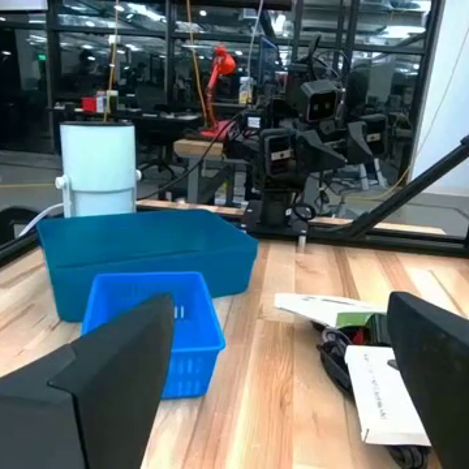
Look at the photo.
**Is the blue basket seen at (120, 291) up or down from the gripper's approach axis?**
Go down.

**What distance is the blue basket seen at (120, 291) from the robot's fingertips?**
It measures 373 millimeters.

